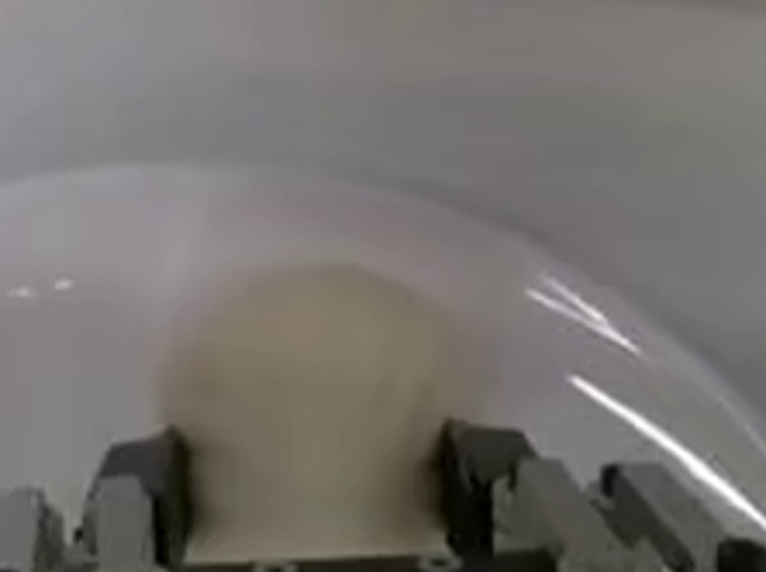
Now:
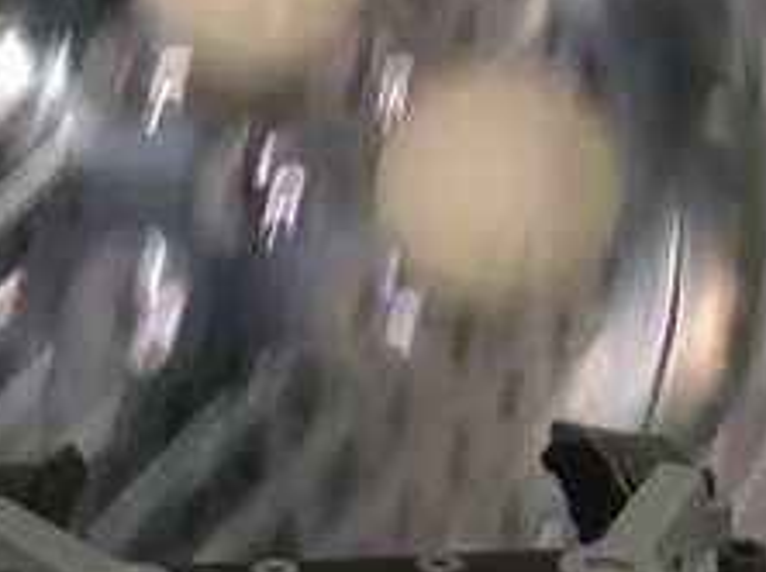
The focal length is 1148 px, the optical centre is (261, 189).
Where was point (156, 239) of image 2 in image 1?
out of view
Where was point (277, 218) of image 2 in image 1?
out of view
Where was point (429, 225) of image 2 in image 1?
out of view
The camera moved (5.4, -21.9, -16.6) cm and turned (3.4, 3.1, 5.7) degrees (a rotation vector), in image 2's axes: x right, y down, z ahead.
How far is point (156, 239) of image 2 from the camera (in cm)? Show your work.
Match in image 1: out of view, so can't triangulate
Depth by eye ≈ 34.7 cm
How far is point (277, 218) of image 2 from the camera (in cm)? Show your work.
Match in image 1: out of view, so can't triangulate
Depth by eye ≈ 35.0 cm
